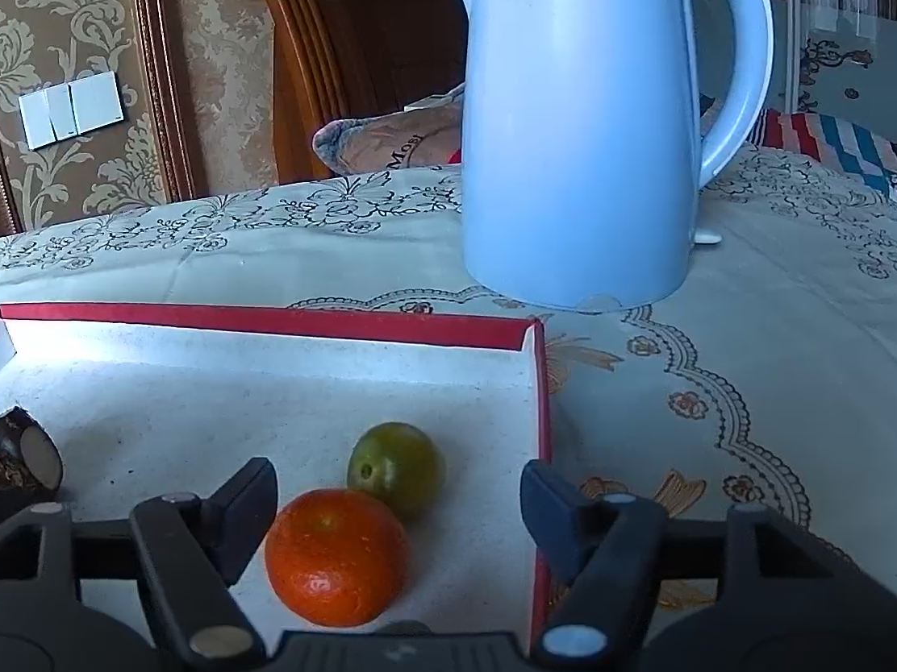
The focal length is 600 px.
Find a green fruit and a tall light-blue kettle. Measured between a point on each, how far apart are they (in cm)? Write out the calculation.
Green fruit: pixel (396, 462), depth ~ 19.0 cm
Tall light-blue kettle: pixel (588, 160), depth ~ 30.1 cm
Offset in the image plane ~ 16.6 cm
Depth offset = 30.1 - 19.0 = 11.1 cm
Total distance = sqrt(offset in the image plane**2 + depth offset**2) = sqrt(16.6**2 + 11.1**2) = 20.0 cm
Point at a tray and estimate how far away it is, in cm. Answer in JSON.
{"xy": [154, 400], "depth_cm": 27.7}
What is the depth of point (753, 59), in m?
0.301
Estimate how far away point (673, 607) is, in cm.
15.2
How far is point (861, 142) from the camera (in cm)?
138.6
